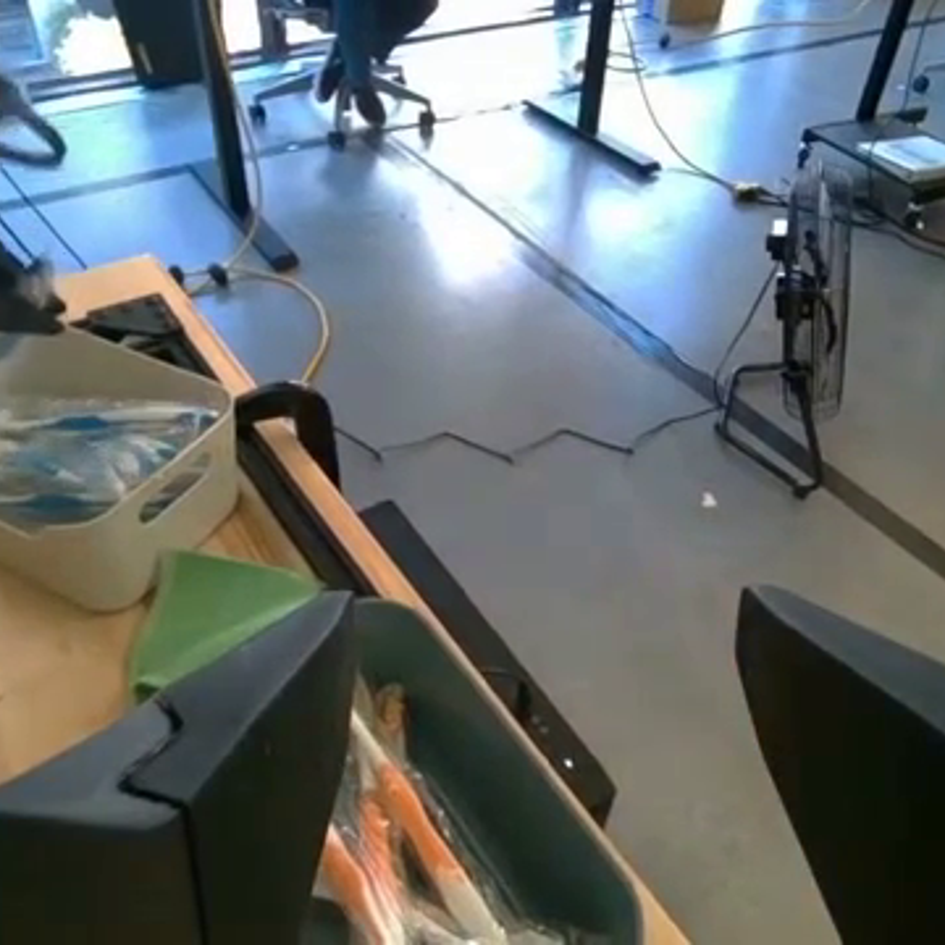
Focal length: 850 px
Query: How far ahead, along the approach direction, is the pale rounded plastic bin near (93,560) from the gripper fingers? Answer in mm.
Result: The pale rounded plastic bin near (93,560): 317 mm.
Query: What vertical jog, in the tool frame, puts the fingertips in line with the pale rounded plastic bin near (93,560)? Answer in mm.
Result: Go 150 mm down.
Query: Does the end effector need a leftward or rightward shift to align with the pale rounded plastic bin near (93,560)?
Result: Confirmed: left.
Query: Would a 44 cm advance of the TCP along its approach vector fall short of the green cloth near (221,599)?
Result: no
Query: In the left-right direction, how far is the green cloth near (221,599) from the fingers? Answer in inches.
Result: 6.2 in left or so.
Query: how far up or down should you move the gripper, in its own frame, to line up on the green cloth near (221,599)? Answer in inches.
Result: The gripper should go 7.2 in down.
